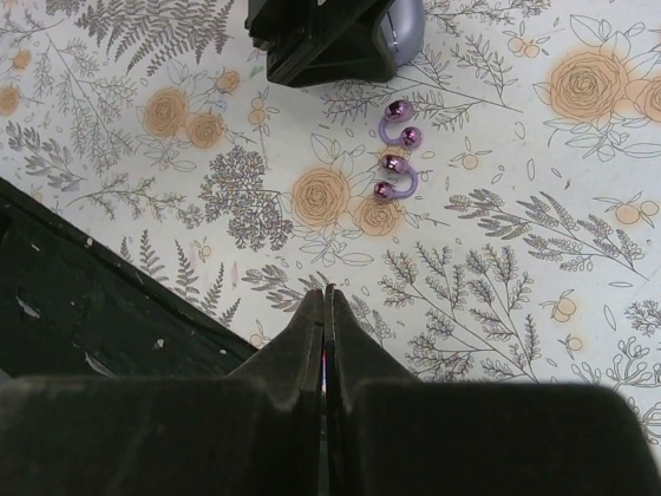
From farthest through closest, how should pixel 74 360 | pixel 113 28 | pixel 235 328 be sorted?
pixel 113 28
pixel 74 360
pixel 235 328

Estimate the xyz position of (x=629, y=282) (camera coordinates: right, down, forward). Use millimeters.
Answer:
(161, 19, 247)

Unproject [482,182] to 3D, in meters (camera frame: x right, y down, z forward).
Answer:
(0.091, -0.039, 0.277)

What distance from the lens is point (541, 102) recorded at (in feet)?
0.889

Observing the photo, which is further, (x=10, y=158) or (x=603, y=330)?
(x=10, y=158)

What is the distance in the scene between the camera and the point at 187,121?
0.348 metres

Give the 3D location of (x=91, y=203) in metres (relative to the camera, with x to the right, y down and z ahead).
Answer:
(-0.191, -0.035, 0.368)

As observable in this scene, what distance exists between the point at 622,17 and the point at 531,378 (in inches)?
8.37

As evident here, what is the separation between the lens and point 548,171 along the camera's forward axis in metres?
0.266

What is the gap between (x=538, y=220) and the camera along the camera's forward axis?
0.264 meters

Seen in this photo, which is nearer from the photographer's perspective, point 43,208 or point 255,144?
point 255,144

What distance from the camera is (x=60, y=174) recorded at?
38.2 cm

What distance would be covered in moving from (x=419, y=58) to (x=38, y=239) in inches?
13.23

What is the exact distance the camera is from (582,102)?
0.264 m

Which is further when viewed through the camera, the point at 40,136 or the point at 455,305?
the point at 40,136

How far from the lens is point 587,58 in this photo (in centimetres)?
26.6

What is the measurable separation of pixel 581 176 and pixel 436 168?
0.267 feet

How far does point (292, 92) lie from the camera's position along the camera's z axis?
1.059ft

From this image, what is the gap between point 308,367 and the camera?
0.281 feet

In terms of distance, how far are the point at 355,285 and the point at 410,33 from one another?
157 millimetres

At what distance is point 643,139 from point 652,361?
12.0 centimetres

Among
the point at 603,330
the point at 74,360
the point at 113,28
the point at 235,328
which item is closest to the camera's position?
the point at 603,330

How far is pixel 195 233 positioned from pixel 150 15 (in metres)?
0.188
